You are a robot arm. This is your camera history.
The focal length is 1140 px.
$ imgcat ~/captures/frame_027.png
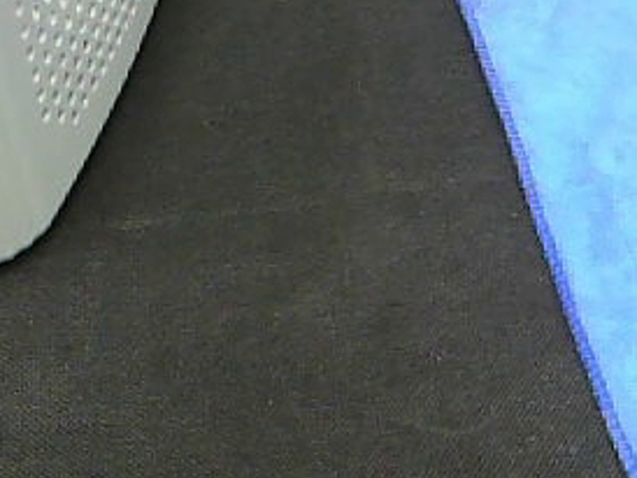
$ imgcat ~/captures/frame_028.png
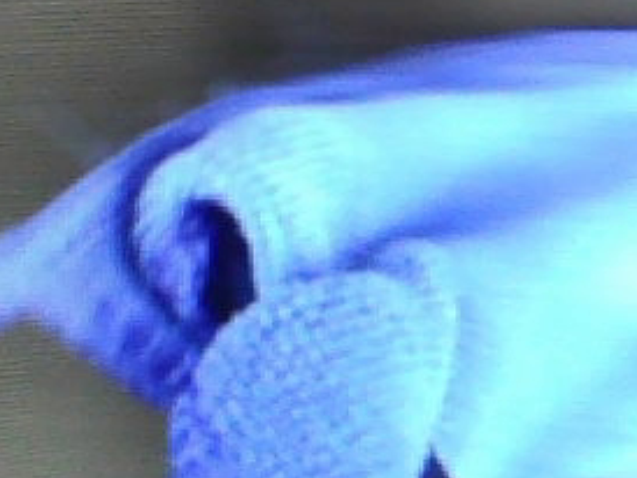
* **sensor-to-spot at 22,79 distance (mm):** 237
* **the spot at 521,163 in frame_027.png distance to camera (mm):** 488
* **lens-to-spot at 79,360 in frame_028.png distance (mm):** 250
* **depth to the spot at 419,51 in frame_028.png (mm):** 251
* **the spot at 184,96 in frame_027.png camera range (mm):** 516
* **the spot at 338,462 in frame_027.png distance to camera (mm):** 398
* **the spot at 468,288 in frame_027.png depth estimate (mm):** 447
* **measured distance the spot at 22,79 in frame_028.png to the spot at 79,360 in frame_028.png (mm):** 61
